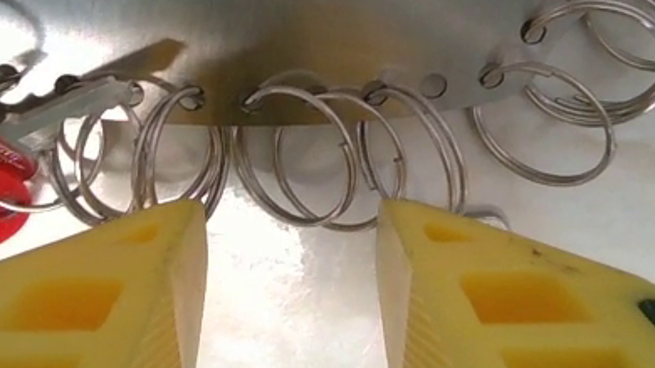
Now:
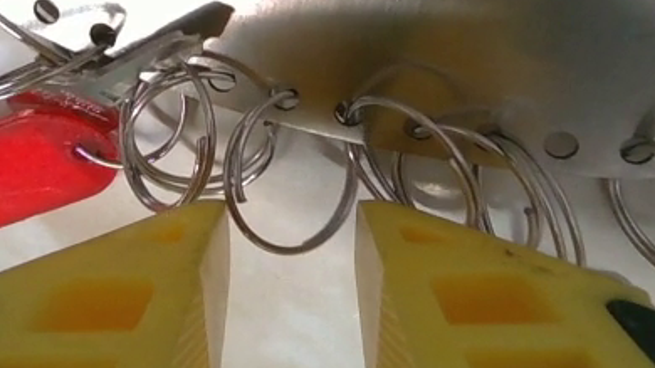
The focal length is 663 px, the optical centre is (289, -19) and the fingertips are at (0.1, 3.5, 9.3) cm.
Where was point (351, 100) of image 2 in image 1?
[250, 88]
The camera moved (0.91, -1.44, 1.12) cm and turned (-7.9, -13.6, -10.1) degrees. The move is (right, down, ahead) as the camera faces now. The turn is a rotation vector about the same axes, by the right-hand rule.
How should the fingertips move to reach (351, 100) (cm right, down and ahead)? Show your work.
Same point in image 1: (250, 88)
Lens distortion: small
With the camera's turn undone = (250, 88) rotated by (7.9, 13.6, 10.1) degrees = (397, 2)
Shift in y = 2 - 100 = -98 px
Pixels from centre = 2 - (-19) = 21 px
Depth = (focal length · move down - pixels from centre · move ahead) / shift = (663 · (-1.44) - 21 · 1.12) / (-98) = (-954.72 - 23.52) / (-98) = -978.24 / (-98) = 10.0 cm
Right of the camera = (x - centre x) · depth / focal length = (351 - 289) · 10.0 / 663 = 0.9 cm
Down from the camera = (y - centre y) · depth / focal length = (100 - (-19)) · 10.0 / 663 = 1.8 cm
Offset = (right, down, depth) - fingertips = (0.9, 1.8, 10.0) - (0.1, 3.5, 9.3) = (0.8, -1.7, 0.7) cm
Is that point where the fingertips would close? maybe
